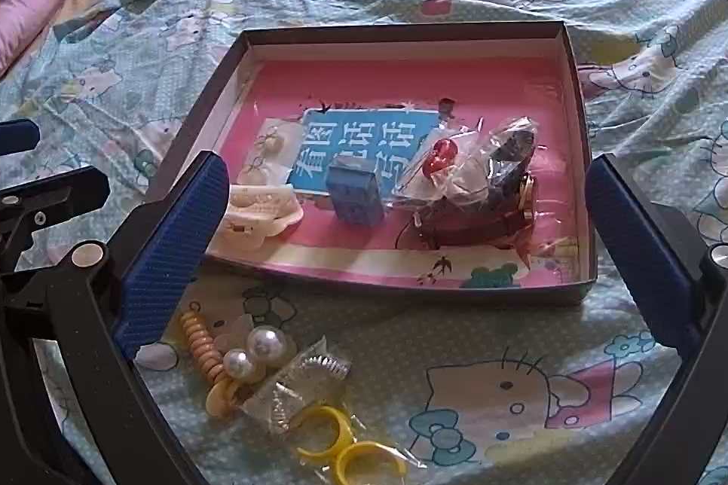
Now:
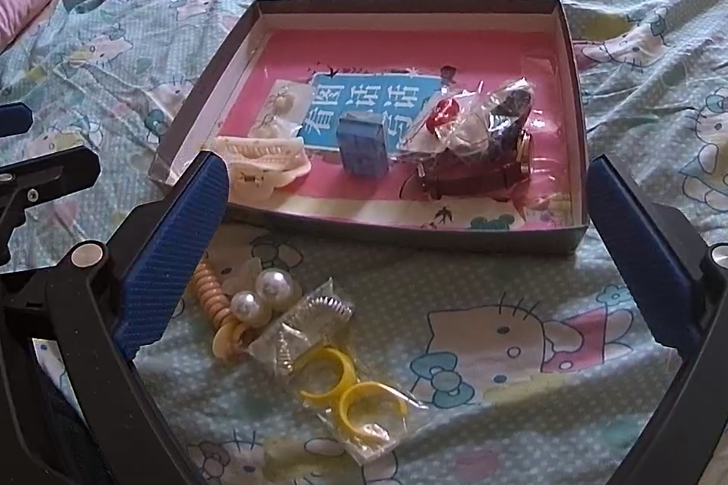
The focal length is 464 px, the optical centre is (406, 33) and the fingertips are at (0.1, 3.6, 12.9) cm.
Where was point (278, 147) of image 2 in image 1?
[268, 195]
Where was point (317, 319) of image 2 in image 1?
[311, 378]
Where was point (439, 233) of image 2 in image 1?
[437, 288]
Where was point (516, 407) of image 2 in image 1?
[519, 465]
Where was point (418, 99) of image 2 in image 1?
[415, 137]
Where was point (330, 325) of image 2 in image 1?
[325, 384]
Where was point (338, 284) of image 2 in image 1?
[333, 341]
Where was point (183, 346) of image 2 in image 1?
[178, 400]
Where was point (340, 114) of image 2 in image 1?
[332, 156]
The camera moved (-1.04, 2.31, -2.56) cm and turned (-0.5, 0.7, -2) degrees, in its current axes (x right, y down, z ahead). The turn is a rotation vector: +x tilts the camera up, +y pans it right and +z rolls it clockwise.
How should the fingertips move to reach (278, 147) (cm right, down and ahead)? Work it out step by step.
In image 1: (268, 195)
Lens distortion: too large to triangulate
Estimated depth ≈ 32.0 cm
Right of the camera ≈ -9.3 cm
Down from the camera ≈ 8.3 cm
From the fingertips = (right, down, depth) - fingertips = (-9.3, 8.3, 32.0) - (0.1, 3.6, 12.9) = (-9.4, 4.7, 19.1) cm
Is that point where the fingertips would close? no
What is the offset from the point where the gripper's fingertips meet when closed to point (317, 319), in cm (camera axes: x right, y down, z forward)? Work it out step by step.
In image 1: (311, 378)
Lens distortion: too large to triangulate
Estimated depth ≈ 22.7 cm
Right of the camera ≈ -5.1 cm
Down from the camera ≈ 16.6 cm
From the fingertips = (right, down, depth) - fingertips = (-5.1, 16.6, 22.7) - (0.1, 3.6, 12.9) = (-5.2, 13.0, 9.8) cm
Is that point where the fingertips would close? no
